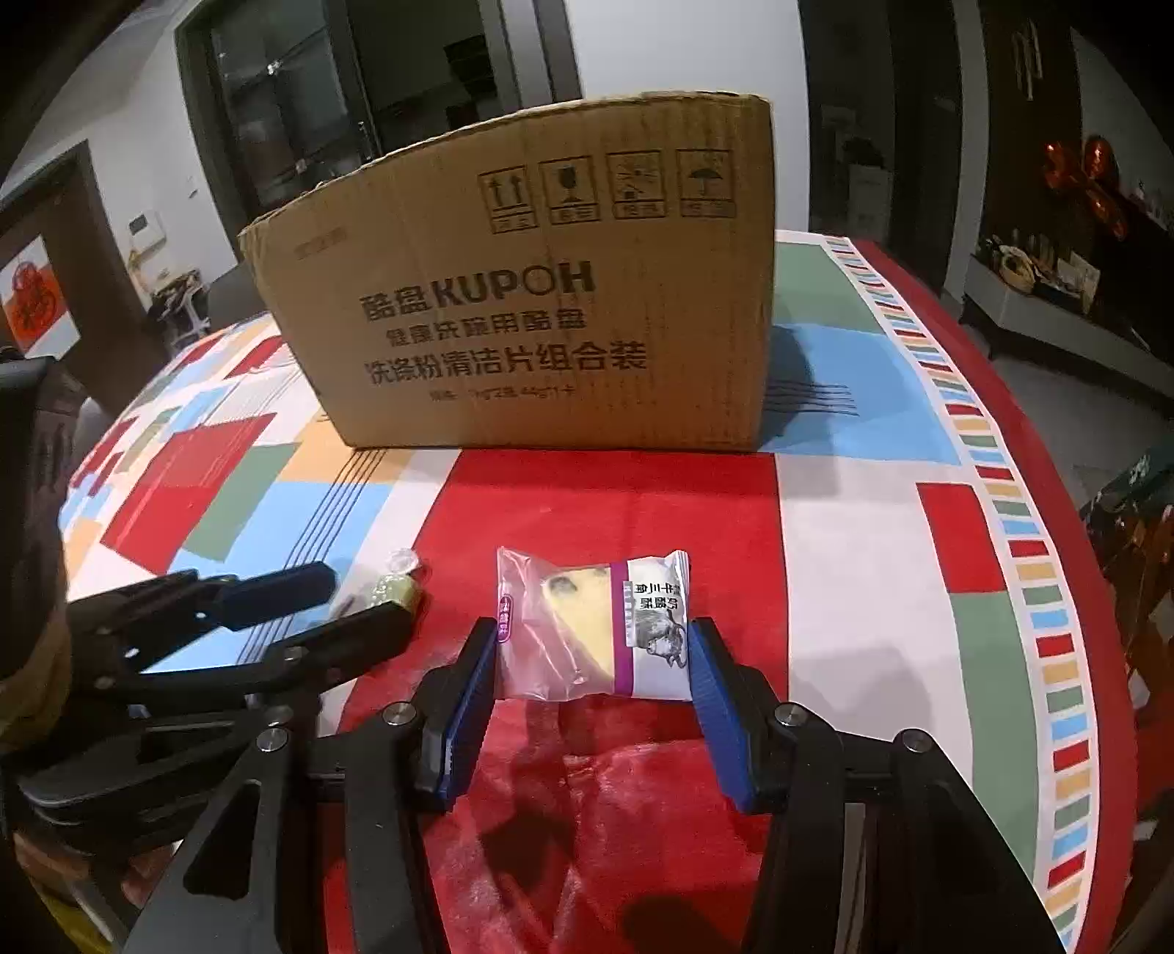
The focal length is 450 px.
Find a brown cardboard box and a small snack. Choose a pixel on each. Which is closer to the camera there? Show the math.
Brown cardboard box: at (552, 276), depth ≈ 14.6 cm
Small snack: at (580, 630), depth ≈ 11.1 cm
Compare the depths: 11.1 < 14.6
Closer to the camera: small snack
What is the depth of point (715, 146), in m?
0.099
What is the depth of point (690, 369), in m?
0.168
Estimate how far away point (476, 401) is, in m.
0.202
